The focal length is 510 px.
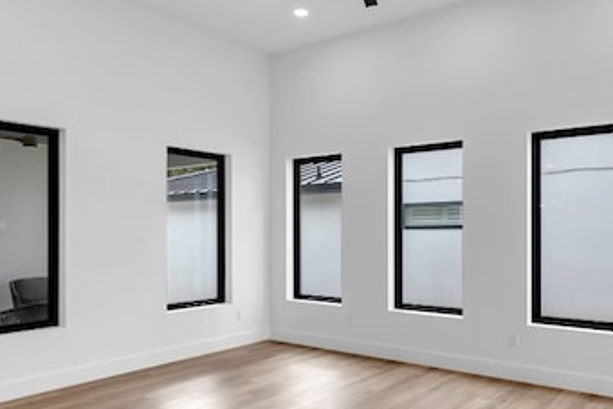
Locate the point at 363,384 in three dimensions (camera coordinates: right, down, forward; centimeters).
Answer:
(53, 165, 459)

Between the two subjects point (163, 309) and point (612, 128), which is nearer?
point (612, 128)

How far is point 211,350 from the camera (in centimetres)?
599

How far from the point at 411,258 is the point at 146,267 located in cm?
281

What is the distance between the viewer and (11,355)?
14.9 ft

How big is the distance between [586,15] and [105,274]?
5.03 meters

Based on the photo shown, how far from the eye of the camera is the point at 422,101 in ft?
17.8

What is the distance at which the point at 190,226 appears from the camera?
624cm

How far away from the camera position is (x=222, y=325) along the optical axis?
6.18 meters

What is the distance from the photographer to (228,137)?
6.37 metres

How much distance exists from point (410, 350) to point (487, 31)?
3345 mm

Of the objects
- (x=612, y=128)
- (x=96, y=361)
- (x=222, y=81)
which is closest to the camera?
(x=612, y=128)

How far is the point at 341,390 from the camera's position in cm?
445

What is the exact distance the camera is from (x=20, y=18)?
476cm

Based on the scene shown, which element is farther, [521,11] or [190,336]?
[190,336]

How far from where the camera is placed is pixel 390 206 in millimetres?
5709

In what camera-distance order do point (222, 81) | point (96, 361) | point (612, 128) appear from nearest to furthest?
point (612, 128) < point (96, 361) < point (222, 81)

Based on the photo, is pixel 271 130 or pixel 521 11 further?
pixel 271 130

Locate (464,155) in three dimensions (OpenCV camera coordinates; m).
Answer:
(1.61, -0.49, 5.08)

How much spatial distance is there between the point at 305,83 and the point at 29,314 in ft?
12.7

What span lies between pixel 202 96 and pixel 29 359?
10.4ft

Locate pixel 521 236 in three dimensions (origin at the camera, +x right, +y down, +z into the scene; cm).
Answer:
(203, 31, 461)

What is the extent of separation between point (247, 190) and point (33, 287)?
2571 millimetres
